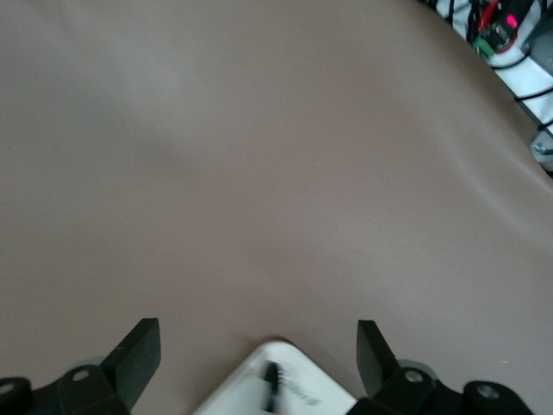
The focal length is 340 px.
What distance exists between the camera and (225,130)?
1.338 ft

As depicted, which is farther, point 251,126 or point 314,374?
point 314,374

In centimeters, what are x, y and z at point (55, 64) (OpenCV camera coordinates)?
(-25.8, -16.9, 38.3)

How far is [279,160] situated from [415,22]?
240mm

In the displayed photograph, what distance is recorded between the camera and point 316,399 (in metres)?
0.454

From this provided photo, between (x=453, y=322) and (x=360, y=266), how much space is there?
0.518ft

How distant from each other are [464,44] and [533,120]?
138 millimetres

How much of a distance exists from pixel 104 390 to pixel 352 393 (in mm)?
444

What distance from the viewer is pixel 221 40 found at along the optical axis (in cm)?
39.6

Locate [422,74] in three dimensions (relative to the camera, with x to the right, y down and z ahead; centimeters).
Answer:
(18.1, -17.2, 42.0)

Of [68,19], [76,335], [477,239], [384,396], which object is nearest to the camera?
[384,396]

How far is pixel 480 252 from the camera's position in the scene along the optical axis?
1.486 ft

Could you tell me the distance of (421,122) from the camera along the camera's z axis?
0.427 metres

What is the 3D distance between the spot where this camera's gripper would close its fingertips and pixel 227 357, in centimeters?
31.0

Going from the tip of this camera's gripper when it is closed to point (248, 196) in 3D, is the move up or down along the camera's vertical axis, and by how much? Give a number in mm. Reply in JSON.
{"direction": "up", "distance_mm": 80}

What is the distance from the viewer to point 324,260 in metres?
0.436

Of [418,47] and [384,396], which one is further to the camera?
[418,47]

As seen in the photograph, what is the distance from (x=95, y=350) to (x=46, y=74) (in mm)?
339

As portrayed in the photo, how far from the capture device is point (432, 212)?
0.441m

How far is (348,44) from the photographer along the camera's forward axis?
1.340 ft

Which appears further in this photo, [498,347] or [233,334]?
[498,347]

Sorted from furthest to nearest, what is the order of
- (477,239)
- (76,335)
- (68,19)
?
(477,239)
(76,335)
(68,19)

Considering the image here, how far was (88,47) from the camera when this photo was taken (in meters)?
0.384

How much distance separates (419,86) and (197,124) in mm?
282

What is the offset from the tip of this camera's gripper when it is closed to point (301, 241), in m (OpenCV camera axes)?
(0.038, -0.023, 0.267)

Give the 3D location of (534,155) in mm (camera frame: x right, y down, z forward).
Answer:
(338, -74, 440)

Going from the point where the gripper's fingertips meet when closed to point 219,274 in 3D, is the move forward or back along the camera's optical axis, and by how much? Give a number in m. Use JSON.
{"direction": "forward", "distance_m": 0.262}
